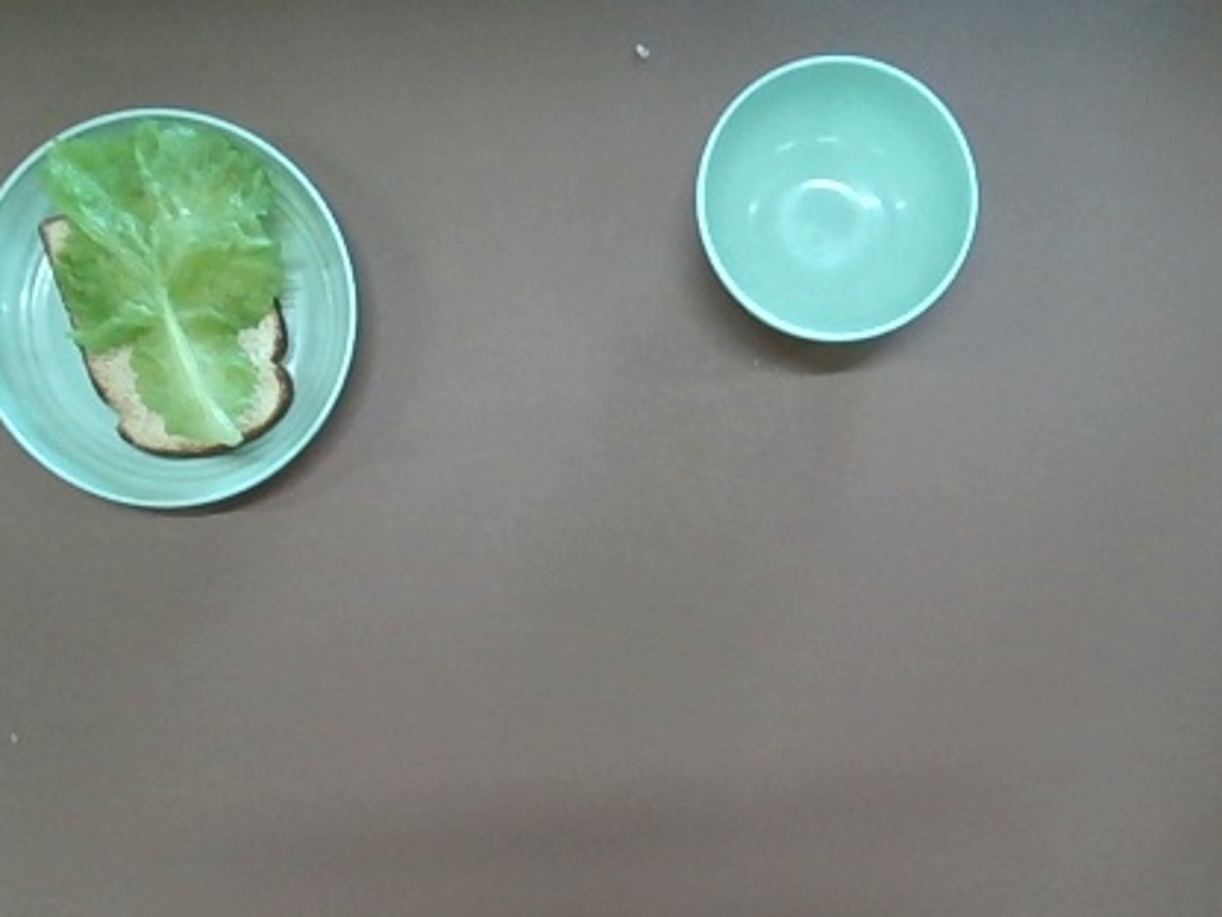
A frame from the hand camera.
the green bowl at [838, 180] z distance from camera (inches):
22.9
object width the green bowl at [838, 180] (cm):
13.6
